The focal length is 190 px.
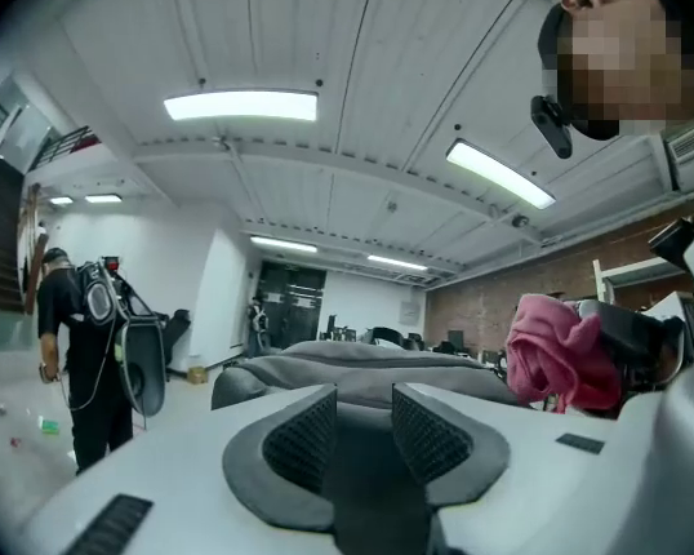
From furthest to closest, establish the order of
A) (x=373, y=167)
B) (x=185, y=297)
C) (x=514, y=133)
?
(x=185, y=297)
(x=373, y=167)
(x=514, y=133)

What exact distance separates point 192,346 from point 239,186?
2.498 meters

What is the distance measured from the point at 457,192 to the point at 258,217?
3385 millimetres

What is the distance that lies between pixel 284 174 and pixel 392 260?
243.6 centimetres

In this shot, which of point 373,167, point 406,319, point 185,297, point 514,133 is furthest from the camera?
point 406,319

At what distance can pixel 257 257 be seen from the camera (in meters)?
4.689

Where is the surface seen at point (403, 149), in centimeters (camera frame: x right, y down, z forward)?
(54.1, -130.8, 173.9)

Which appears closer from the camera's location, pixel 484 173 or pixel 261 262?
pixel 484 173

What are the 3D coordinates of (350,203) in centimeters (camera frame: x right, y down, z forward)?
(3.8, -111.2, 284.0)

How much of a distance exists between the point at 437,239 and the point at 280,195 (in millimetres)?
2814

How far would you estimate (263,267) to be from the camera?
4.659 metres

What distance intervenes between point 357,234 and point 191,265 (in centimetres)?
294.3

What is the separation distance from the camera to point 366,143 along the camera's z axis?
1762mm

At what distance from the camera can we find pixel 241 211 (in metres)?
3.391

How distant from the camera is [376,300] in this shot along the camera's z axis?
4473 mm

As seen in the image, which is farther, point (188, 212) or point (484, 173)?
point (188, 212)

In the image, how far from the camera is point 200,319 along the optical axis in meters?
2.702

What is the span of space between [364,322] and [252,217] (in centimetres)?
322.7

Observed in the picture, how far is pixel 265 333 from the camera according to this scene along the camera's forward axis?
4.389 meters

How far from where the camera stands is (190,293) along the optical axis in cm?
259.8

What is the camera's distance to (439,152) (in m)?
1.669

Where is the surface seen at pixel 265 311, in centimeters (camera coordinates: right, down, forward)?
(-196.7, 80.0, 448.6)

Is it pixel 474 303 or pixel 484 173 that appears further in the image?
pixel 474 303
